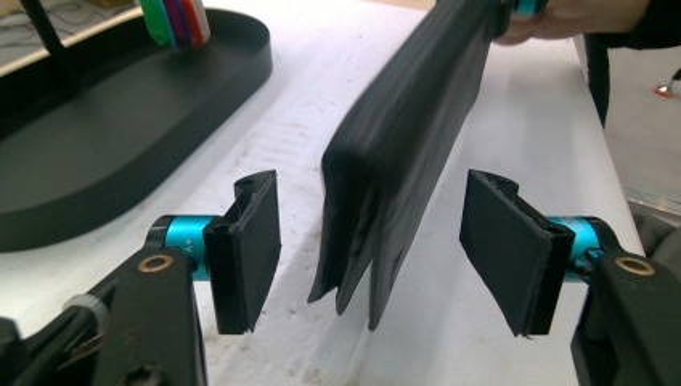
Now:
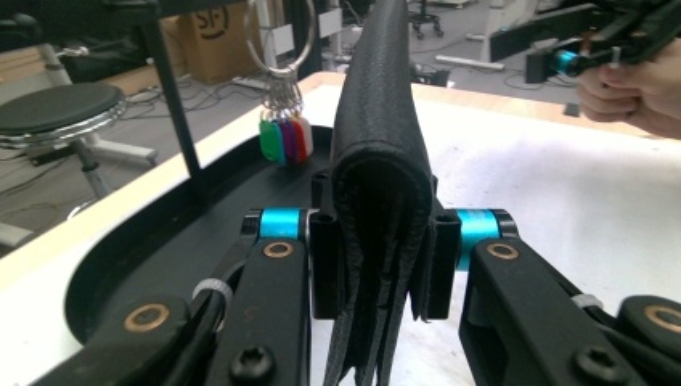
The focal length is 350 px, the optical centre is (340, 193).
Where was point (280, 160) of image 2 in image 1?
[170, 43]
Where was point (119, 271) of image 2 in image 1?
out of view
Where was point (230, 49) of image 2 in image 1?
out of view
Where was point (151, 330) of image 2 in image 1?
on the gripper
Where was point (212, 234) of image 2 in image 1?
[87, 117]
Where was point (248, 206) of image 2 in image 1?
[131, 91]
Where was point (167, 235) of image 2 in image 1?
[28, 119]
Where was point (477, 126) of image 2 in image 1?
[387, 20]
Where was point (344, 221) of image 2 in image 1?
on the gripper
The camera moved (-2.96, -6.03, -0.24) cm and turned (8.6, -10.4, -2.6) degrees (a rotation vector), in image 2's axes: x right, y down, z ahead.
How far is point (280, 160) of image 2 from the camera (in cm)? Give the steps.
In image 1: (170, 43)
Lens distortion: small
Without the rotation = (170, 43) rotated by (-8.6, 10.4, 2.6) degrees = (254, 104)
Parallax in y = 104 − 160 = -56 px
Pixels from centre = 104 − 193 = -89 px
Depth = (focal length × move down − pixels from centre × move ahead) / parallax = (350 × (-6.03) − (-89) × (-0.24)) / (-56) = (-2110.5 − 21.36) / (-56) = -2131.86 / (-56) = 38.1 cm
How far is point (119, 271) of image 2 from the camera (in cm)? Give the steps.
In image 1: out of view, so can't triangulate
Depth by eye ≈ 27.8 cm
